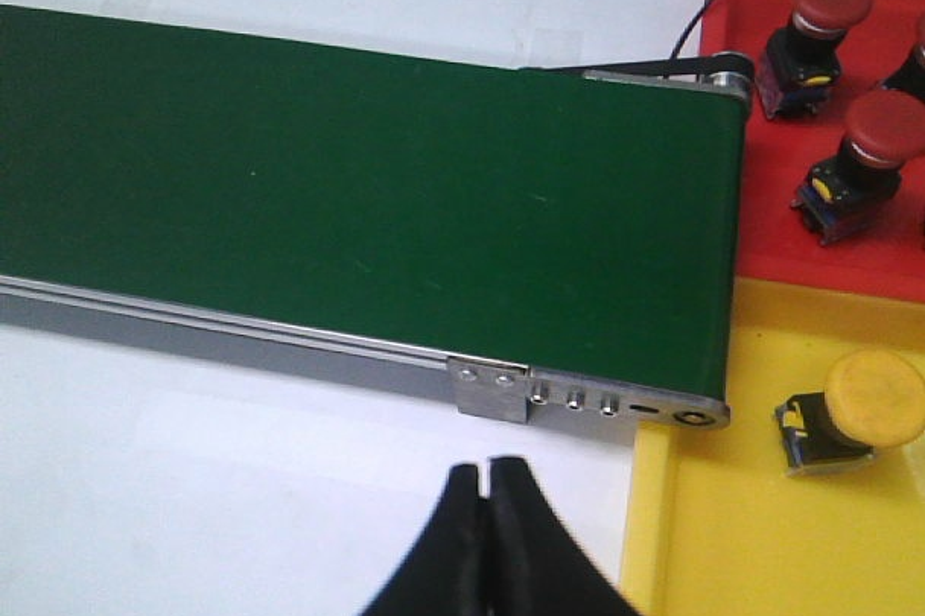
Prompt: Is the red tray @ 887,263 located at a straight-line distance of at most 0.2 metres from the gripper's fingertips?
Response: no

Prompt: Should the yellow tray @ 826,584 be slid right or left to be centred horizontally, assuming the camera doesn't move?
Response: left

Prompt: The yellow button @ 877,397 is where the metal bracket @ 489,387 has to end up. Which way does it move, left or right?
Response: right

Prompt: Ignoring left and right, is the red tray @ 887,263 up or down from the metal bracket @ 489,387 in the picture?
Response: up

